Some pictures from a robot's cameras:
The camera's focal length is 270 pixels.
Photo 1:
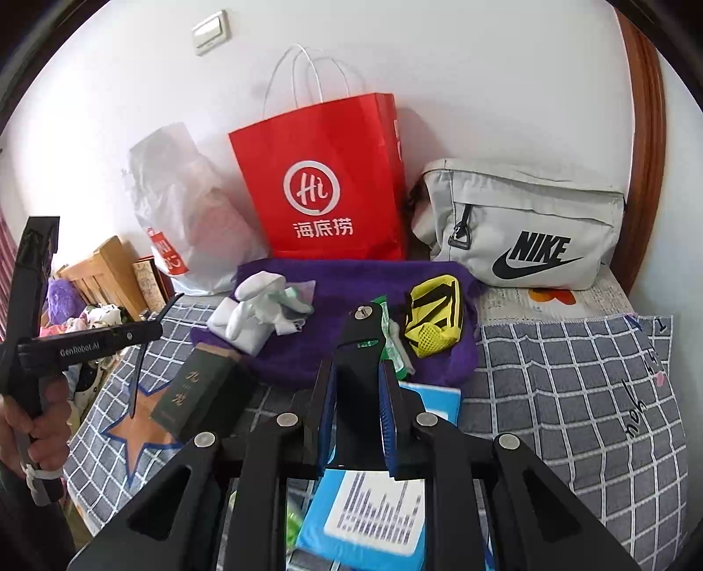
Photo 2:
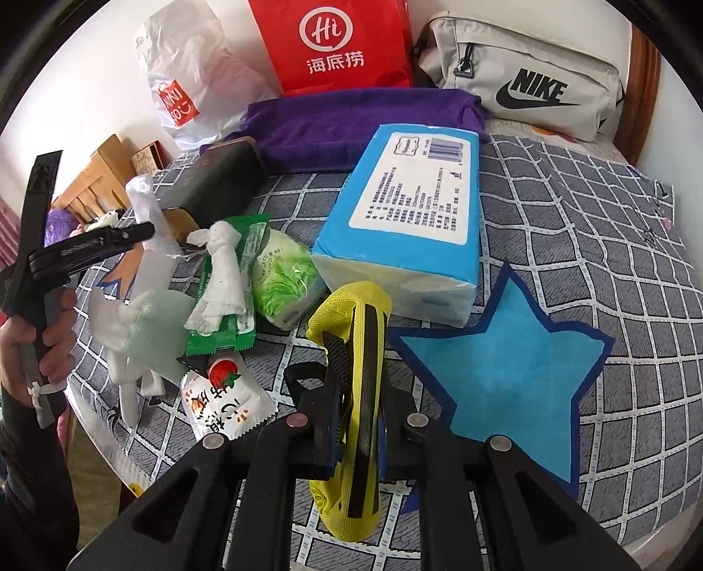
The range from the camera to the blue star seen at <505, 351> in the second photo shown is 0.145 metres.
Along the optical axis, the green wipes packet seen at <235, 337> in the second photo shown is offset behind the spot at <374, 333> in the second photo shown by 0.050 metres.
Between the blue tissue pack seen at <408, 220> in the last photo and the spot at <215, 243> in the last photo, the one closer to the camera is the blue tissue pack seen at <408, 220> in the last photo.
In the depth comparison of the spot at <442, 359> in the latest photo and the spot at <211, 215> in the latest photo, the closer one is the spot at <442, 359> in the latest photo.
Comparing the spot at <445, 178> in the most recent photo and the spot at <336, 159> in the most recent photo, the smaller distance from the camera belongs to the spot at <445, 178> in the most recent photo.
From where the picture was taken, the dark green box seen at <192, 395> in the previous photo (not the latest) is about 0.232 metres away.
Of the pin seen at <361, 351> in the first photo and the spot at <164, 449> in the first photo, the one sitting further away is the spot at <164, 449> in the first photo.
